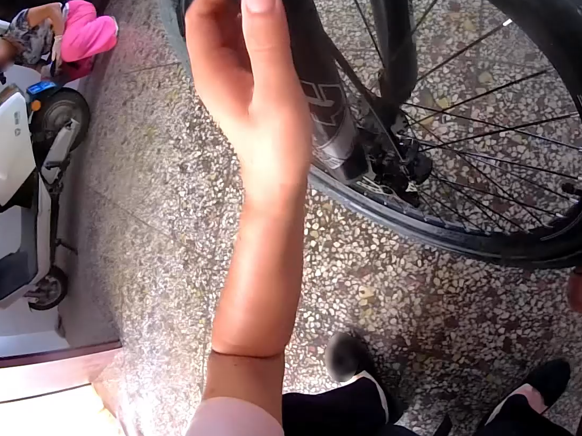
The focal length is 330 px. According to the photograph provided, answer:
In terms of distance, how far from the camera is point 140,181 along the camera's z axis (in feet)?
3.905

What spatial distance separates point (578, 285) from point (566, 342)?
0.293m

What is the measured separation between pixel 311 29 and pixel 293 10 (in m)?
0.018

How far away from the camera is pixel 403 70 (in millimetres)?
272

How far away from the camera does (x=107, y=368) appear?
1.543m

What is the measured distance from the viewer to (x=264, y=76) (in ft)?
0.453

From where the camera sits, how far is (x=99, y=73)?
61.26 inches

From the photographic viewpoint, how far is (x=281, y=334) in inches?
11.03

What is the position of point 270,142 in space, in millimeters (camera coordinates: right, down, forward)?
(-11, -38, 162)

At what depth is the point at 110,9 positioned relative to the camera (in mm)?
1845

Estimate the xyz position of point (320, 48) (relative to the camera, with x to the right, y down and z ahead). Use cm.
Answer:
(1.5, -9.7, 17.1)

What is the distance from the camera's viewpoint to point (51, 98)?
1.358 meters

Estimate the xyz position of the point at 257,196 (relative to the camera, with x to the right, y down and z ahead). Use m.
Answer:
(-0.020, -0.012, 0.195)

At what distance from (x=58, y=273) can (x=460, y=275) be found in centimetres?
224.7

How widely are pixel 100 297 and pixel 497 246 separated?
1.751 metres

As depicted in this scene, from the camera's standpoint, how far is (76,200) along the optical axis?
1682 millimetres
